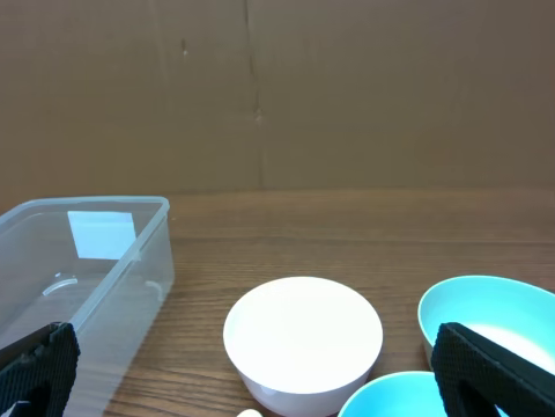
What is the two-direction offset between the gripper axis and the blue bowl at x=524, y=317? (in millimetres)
Right by 224 mm, then down by 138 mm
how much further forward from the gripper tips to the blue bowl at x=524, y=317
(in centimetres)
16.9 cm
